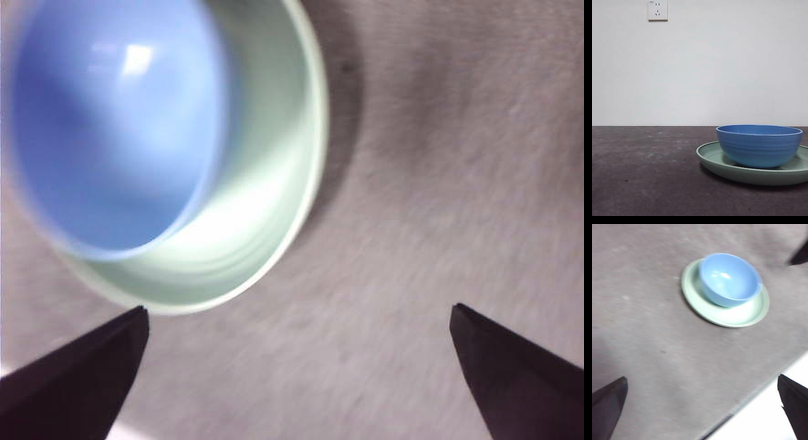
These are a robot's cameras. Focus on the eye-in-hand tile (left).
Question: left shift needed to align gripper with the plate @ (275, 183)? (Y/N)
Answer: Y.

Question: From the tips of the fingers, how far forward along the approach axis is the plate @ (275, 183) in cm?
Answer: Roughly 10.8 cm.

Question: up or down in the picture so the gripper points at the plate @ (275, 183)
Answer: Up.

